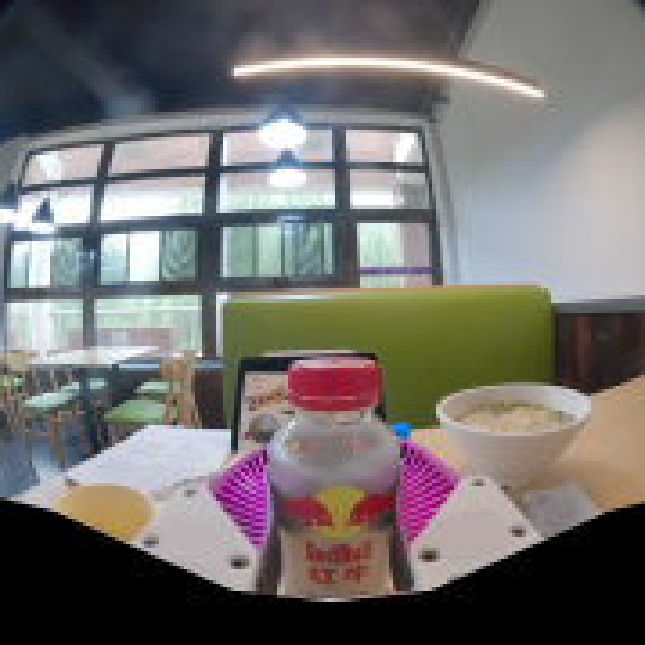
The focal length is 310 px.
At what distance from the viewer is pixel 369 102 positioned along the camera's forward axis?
8.677ft

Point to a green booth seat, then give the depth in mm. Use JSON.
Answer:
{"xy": [434, 340], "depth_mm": 1046}

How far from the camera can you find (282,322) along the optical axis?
1.08 metres

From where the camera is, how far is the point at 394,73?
2213 millimetres

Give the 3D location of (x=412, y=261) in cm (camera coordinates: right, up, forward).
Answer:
(86.9, 59.2, 292.2)

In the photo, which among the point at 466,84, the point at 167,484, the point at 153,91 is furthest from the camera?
the point at 153,91

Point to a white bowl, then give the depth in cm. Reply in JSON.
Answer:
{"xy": [513, 423], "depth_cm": 31.7}

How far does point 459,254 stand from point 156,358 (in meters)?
2.98

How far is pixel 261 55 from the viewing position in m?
1.98

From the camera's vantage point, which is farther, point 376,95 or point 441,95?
point 376,95

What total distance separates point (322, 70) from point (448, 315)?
8.649ft

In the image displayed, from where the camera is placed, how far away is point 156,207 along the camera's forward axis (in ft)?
9.01

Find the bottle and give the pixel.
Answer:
(336, 491)

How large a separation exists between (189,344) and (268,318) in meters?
2.10

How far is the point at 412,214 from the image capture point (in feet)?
9.48

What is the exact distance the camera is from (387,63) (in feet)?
2.51

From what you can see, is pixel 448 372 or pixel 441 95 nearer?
pixel 448 372

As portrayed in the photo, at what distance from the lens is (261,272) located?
2902mm

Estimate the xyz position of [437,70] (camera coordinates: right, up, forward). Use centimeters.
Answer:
(39.2, 87.6, 76.4)

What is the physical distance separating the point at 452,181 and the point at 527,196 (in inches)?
49.42
